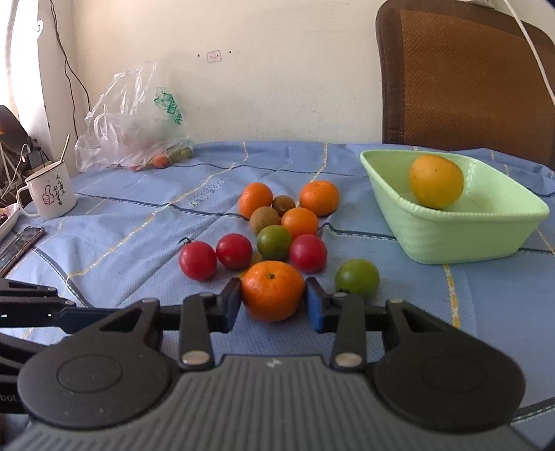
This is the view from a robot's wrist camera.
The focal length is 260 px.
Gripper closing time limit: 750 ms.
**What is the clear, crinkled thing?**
It is a plastic bag.

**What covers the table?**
A blue patterned tablecloth.

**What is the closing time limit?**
750 ms.

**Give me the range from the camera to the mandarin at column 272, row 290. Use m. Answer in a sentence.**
From where the picture was taken, the mandarin at column 272, row 290 is about 0.127 meters away.

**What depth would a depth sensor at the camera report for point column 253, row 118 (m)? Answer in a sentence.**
Point column 253, row 118 sits 0.487 meters from the camera.

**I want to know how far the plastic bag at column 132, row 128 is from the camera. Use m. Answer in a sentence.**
From where the picture was taken, the plastic bag at column 132, row 128 is about 0.449 meters away.

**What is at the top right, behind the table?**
It is the back of a brown chair.

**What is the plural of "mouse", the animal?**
The plural of "mouse" is "mice".

